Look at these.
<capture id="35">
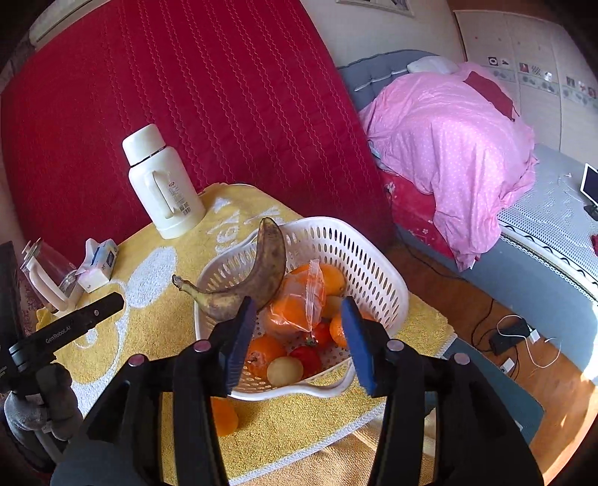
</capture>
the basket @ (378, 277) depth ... 19 cm
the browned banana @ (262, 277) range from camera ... 20 cm
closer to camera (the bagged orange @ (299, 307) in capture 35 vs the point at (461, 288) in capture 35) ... the bagged orange @ (299, 307) in capture 35
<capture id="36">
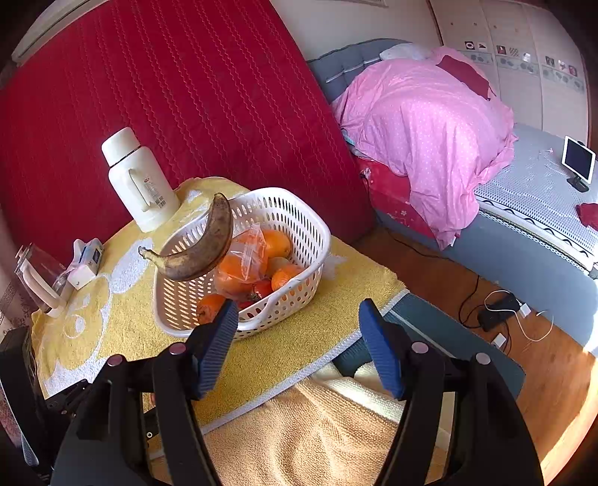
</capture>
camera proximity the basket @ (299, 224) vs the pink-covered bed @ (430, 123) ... the basket
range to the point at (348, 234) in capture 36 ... 122 cm
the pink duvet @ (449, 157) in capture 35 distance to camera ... 72 cm
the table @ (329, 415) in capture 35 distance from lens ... 15 cm
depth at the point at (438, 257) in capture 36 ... 100 cm
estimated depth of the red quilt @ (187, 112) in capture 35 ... 72 cm
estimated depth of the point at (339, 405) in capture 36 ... 11 cm
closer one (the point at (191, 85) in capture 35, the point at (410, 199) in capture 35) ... the point at (191, 85) in capture 35
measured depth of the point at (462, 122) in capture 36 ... 62 cm
